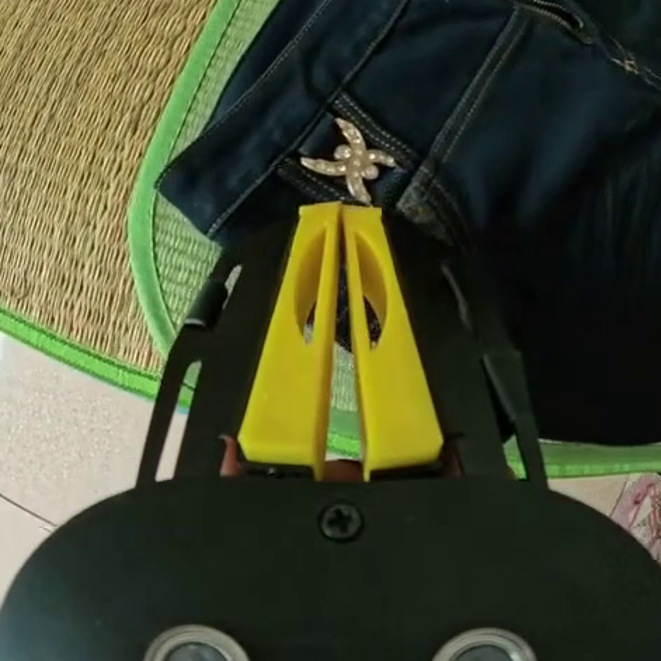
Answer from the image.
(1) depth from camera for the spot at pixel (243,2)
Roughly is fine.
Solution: Estimated at 263mm.
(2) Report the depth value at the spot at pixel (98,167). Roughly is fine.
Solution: Approximately 288mm.
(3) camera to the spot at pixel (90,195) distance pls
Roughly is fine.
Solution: The spot at pixel (90,195) sits about 291mm away.
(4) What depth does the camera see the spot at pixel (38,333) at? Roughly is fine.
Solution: Looks like 304mm.
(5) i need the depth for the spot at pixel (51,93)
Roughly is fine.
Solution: Around 269mm.
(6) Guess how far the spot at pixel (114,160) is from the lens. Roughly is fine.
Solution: 288mm or so.
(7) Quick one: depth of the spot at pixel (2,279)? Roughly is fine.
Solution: 293mm or so.
